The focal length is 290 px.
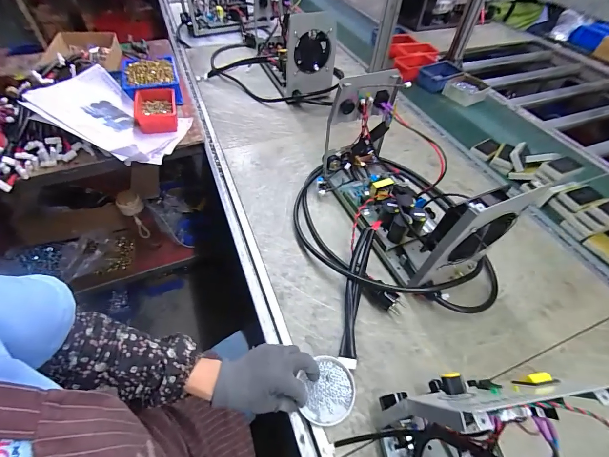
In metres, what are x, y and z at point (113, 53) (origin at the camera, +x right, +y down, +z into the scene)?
(-0.647, -0.592, 0.995)

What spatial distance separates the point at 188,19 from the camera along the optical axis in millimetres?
1153

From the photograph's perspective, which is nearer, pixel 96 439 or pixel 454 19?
pixel 96 439

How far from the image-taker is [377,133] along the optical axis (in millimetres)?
603

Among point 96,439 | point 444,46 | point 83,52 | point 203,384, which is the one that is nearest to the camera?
point 96,439

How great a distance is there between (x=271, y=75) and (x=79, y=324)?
0.93 m

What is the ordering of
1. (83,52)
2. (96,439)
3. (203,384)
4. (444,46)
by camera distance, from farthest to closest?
1. (444,46)
2. (83,52)
3. (203,384)
4. (96,439)

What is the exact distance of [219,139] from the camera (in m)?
0.80

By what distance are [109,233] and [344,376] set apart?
3.236 ft

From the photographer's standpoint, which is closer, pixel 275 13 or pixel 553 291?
pixel 553 291

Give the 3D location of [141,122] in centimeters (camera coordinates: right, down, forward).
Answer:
(-41.3, -26.9, 74.4)

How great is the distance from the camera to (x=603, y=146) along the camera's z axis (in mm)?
909

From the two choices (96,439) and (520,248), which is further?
(520,248)

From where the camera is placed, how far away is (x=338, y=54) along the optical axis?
1172 mm

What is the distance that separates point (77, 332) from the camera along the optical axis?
1.171 ft

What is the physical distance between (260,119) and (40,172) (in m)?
0.55

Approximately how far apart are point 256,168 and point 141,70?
467 mm

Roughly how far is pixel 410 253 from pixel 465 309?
142 millimetres

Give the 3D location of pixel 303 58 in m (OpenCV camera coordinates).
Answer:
(-0.004, -0.518, 0.892)

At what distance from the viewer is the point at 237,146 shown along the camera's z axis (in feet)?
2.61

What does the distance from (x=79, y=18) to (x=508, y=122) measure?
2.37 metres

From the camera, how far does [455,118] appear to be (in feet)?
3.05

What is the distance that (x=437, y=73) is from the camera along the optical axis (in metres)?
1.03
